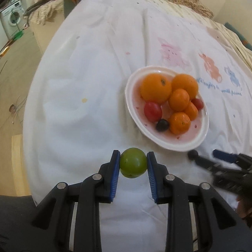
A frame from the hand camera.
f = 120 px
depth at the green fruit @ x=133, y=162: 11.0 cm.
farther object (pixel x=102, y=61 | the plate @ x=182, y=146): Pixel x=102, y=61.
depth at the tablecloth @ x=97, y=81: 21.1 cm.
